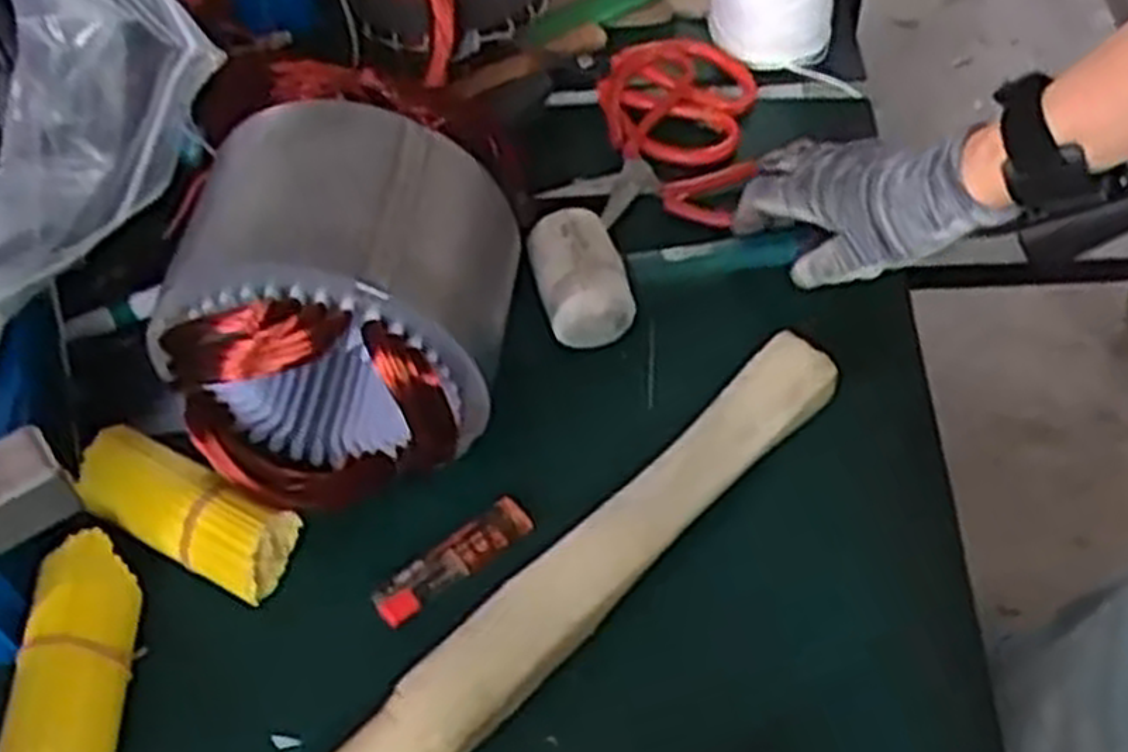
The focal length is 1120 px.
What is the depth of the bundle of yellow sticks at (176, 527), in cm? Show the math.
Opposite edges: (82, 459), (287, 568)
Real size ≈ 11.4 cm
Apparent size = √((287 − 82)² + (568 − 459)²) = 232 px
Distance = focal length × real size / apparent size = 1120 × 11.4 / 232 = 55.0 cm
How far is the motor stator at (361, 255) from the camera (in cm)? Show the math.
Opposite edges: (330, 64), (330, 510)
Real size ≈ 21.2 cm
Apparent size = 510 − 64 = 446 px
Distance = focal length × real size / apparent size = 1120 × 21.2 / 446 = 53.2 cm
